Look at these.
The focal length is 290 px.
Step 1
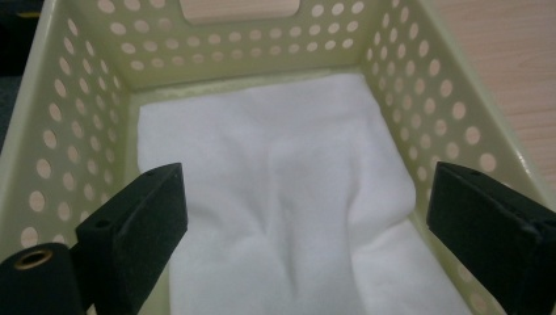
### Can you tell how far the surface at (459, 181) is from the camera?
~78 mm

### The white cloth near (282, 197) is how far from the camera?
~169 mm

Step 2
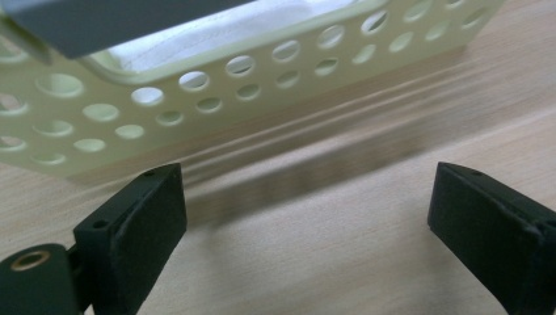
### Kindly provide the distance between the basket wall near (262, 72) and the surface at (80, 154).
~75 mm

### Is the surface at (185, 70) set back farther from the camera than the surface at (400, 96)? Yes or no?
no

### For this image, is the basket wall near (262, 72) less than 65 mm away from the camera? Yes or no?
no

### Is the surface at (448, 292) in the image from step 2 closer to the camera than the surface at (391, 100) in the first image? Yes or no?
yes

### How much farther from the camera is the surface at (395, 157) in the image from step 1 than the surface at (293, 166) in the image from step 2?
70 mm

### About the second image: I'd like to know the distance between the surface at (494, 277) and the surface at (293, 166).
~72 mm

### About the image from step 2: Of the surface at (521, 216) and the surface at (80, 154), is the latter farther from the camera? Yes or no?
yes

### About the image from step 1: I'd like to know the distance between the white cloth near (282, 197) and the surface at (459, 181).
~103 mm

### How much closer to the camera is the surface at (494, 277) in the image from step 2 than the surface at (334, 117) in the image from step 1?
133 mm

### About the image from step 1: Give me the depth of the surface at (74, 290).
~51 mm

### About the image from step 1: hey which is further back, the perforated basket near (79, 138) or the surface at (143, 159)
the surface at (143, 159)

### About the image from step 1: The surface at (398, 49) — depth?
~189 mm

